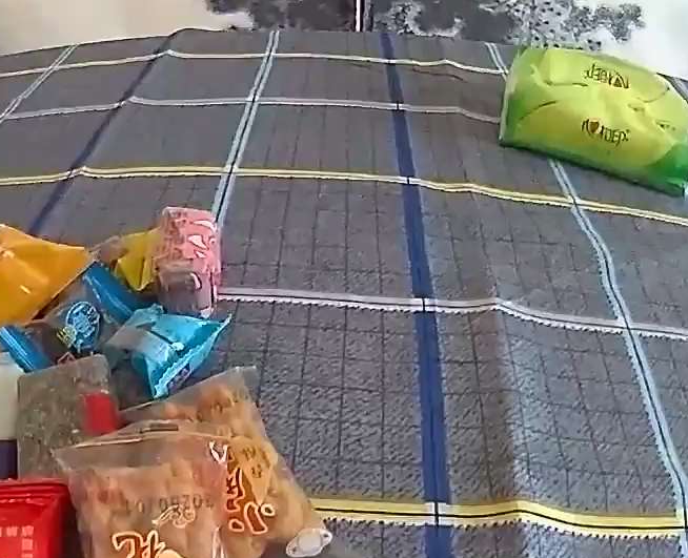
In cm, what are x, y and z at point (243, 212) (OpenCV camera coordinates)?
(-5.4, -3.7, 35.0)

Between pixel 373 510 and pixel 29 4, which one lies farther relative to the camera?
pixel 29 4

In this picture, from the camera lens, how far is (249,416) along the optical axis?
216 mm

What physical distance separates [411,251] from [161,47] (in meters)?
0.381

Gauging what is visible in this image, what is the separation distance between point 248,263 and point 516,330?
131 mm

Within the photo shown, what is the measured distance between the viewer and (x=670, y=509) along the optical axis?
8.52 inches

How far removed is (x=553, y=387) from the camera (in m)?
0.263

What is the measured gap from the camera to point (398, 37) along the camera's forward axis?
0.604 m

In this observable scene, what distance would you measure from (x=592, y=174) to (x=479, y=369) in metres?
0.215

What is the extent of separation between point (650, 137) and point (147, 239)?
1.036 feet

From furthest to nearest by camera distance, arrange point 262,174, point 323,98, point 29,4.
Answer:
point 29,4 > point 323,98 > point 262,174

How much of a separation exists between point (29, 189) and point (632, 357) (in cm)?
35.5

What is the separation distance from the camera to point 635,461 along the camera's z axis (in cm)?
23.3

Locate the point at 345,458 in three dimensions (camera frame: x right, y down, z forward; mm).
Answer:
(1, 65, 229)

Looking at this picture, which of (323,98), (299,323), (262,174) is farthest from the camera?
(323,98)

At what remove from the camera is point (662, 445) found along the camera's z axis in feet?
0.794

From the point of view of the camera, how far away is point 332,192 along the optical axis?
1.204ft

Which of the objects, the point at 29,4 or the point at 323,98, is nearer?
the point at 323,98

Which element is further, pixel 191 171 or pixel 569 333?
pixel 191 171

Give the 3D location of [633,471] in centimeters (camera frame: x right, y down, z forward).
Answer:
(11.6, 6.9, 22.9)

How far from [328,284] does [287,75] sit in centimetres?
27.0

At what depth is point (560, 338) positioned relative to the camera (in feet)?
0.940

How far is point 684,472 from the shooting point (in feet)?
0.757
